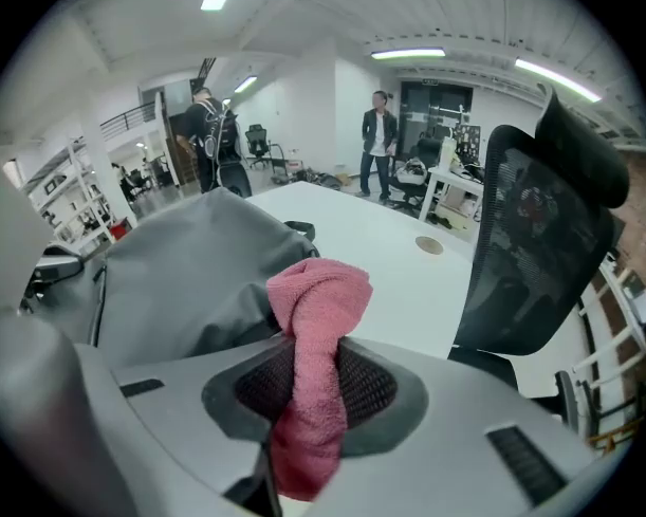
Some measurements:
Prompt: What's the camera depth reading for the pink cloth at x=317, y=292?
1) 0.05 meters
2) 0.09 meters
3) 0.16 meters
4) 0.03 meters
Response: 2

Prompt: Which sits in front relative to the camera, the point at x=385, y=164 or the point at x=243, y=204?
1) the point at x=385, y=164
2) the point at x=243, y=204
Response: 2

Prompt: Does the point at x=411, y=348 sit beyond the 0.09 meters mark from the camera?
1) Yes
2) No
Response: 1

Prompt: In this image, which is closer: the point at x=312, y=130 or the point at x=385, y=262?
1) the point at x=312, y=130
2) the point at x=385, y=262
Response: 2

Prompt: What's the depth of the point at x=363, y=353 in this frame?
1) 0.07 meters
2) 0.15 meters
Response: 1

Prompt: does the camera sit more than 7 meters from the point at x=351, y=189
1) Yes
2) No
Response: 2

